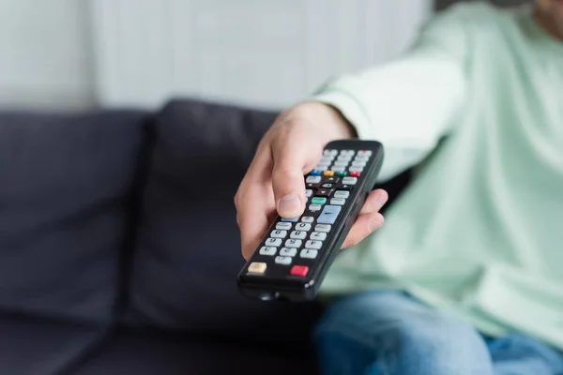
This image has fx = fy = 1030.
Input: please estimate depth for pixel (559, 169)
Report lengths in meters. Just the number.
Output: 0.967
Input: Say whether the remote control is located less than 2 meters from the camera that shot this. Return a boolean.
Output: true
Input: Let me know the depth of pixel (496, 218). Report lengths in meters. Just the number.
Output: 0.978
Input: Tell me if pixel (437, 180) is nearer to the camera than 0.5 meters. Return a boolean.
Output: false
Input: Distance of pixel (555, 160) from the lens in meters? Just the number.
Output: 0.972
